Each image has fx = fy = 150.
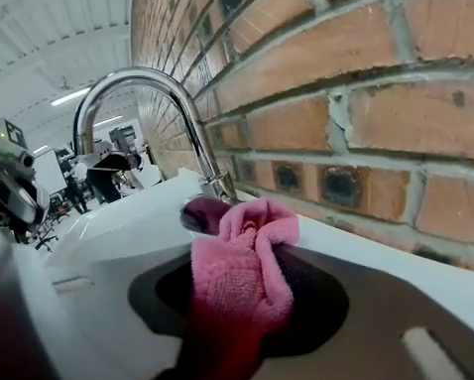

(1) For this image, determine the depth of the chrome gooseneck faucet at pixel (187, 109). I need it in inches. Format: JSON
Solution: {"result_in": 5.9}
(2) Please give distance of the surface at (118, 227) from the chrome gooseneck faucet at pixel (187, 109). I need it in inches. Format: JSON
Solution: {"result_in": 17.4}
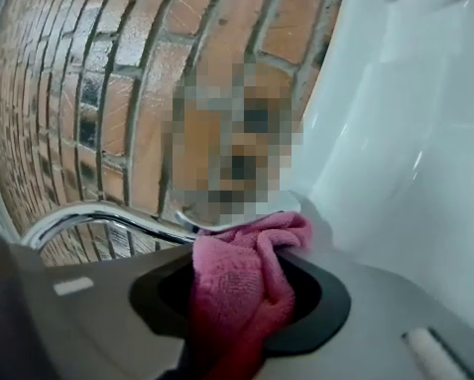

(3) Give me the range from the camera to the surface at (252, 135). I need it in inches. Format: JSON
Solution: {"result_in": 5.7}
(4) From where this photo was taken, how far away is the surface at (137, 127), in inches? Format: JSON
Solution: {"result_in": 6.4}
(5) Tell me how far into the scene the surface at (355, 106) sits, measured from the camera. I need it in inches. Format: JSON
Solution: {"result_in": 4.0}
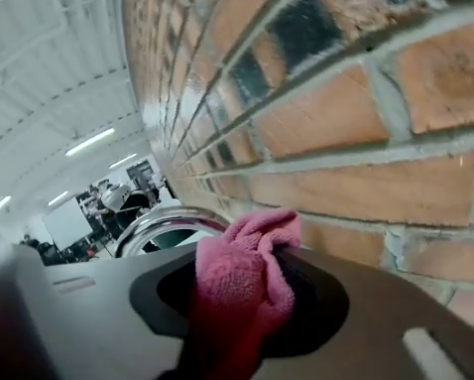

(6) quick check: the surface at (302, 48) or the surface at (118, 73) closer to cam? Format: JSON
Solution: {"result": "surface at (302, 48)"}
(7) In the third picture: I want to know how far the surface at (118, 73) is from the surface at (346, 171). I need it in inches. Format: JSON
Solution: {"result_in": 111.8}
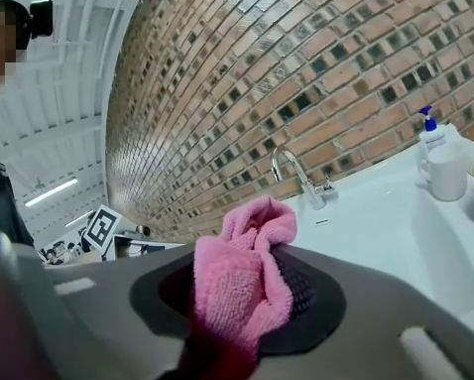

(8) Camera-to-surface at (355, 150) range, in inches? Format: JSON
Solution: {"result_in": 15.3}
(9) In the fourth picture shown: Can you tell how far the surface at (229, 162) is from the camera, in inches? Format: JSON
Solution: {"result_in": 27.1}
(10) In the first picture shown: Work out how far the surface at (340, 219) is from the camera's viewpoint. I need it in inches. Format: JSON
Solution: {"result_in": 5.4}
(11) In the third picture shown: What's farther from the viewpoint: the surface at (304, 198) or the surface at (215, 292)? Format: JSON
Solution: {"result": "surface at (304, 198)"}
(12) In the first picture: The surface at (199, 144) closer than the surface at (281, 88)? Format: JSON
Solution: {"result": false}
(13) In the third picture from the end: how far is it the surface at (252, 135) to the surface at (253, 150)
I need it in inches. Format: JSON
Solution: {"result_in": 0.6}
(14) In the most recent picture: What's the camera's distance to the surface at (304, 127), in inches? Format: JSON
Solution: {"result_in": 17.6}
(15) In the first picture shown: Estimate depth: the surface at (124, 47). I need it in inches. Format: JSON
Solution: {"result_in": 59.3}
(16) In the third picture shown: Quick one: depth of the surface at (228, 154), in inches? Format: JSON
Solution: {"result_in": 9.2}
